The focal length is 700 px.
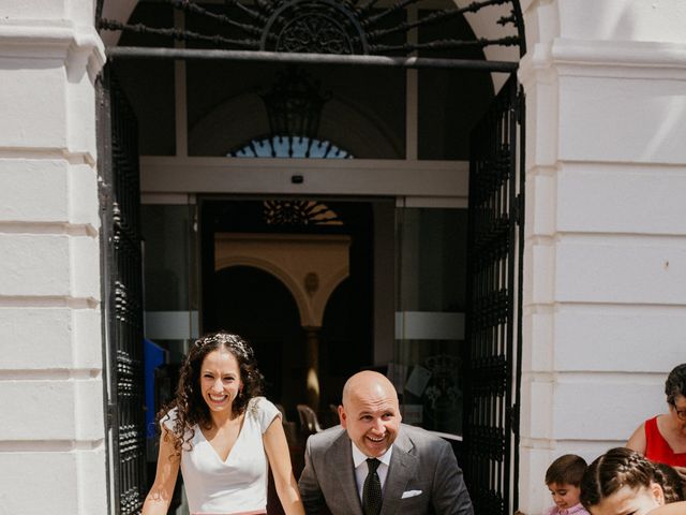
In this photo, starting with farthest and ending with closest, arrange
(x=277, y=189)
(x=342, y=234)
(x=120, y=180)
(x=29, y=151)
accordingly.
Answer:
(x=342, y=234), (x=277, y=189), (x=120, y=180), (x=29, y=151)

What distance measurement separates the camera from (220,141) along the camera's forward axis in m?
7.31

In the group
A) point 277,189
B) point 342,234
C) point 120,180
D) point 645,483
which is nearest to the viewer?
point 645,483

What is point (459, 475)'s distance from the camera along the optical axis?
121 inches

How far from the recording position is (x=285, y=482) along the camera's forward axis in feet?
11.5

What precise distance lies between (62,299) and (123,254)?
1.12 metres

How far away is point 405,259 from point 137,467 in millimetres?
3304

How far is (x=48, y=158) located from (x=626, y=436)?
4137 millimetres

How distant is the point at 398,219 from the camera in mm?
7246

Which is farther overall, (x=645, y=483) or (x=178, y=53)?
(x=178, y=53)

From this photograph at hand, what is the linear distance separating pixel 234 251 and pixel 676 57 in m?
15.6

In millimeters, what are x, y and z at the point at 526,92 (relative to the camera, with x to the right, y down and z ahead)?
(1297, -1161, 4938)

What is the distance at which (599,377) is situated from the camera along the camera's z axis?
185 inches

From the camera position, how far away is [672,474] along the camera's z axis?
293 centimetres

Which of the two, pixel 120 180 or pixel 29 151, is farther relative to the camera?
pixel 120 180

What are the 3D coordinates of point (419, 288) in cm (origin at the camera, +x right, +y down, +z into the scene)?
(80, 32, 729)

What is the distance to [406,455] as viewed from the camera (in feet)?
9.96

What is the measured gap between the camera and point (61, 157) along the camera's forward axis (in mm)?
4336

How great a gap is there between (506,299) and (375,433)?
2.57 metres

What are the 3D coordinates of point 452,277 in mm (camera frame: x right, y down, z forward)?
(1148, 207, 7312)

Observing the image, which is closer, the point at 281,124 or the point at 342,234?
the point at 281,124

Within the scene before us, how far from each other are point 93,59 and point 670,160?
12.6 feet

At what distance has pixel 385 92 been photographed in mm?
7449
